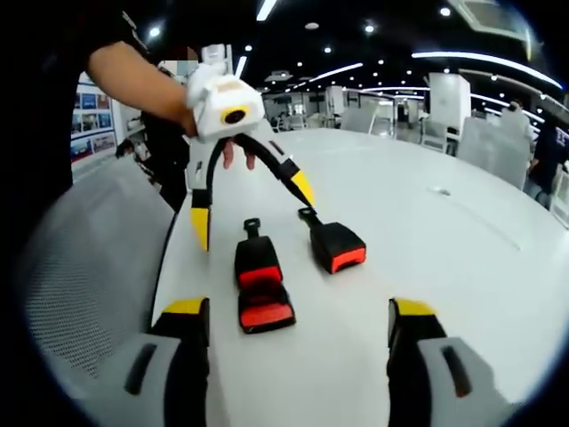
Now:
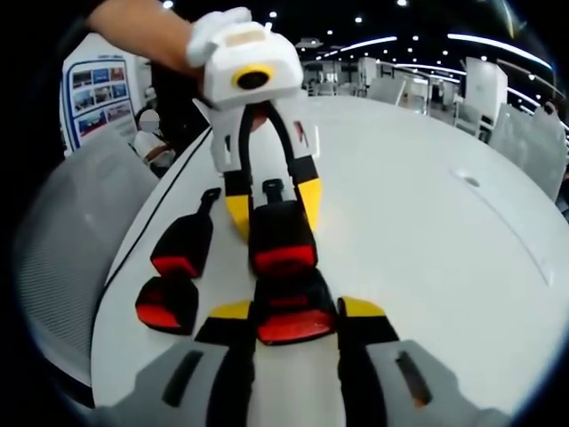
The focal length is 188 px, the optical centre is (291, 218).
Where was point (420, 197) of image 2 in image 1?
[405, 209]
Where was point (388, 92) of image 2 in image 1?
[361, 122]
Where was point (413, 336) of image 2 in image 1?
[426, 284]
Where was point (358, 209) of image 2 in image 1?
[367, 221]
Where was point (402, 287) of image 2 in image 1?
[409, 260]
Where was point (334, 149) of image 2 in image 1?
[332, 181]
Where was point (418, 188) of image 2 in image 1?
[401, 202]
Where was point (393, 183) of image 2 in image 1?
[384, 202]
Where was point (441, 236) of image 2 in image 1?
[424, 230]
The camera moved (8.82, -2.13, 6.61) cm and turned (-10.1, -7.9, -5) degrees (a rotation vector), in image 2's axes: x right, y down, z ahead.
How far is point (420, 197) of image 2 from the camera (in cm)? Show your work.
Same point in image 1: (405, 209)
Lens distortion: too large to triangulate
Depth by eye ≈ 20.9 cm
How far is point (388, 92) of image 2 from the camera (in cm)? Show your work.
Same point in image 1: (361, 122)
Lens distortion: too large to triangulate
Depth by eye ≈ 101.6 cm
